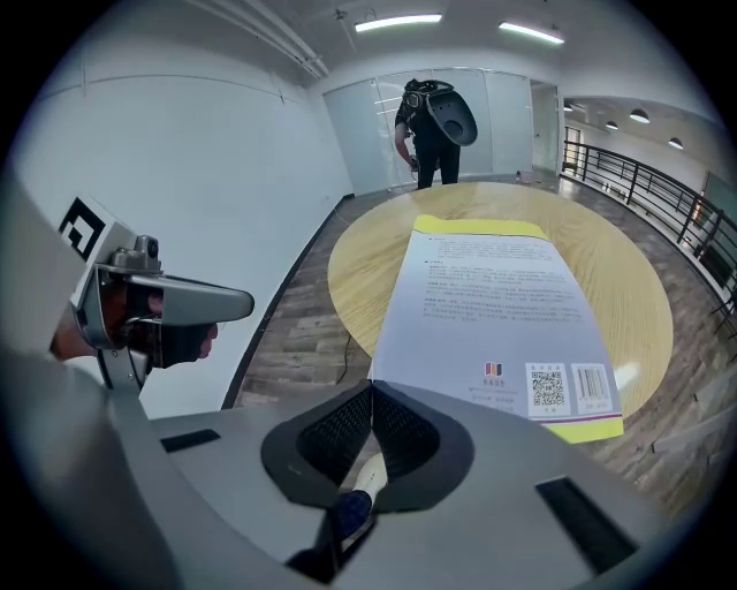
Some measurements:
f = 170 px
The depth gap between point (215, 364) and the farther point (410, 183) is 239.4 cm.
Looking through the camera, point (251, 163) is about 116.4 cm away.
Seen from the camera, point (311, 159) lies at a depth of 217.2 cm.
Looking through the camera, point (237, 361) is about 96.5 cm away.
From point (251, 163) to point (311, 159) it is 134.9 cm.
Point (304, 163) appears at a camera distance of 199.6 cm.
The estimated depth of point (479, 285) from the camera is 13.8 cm.
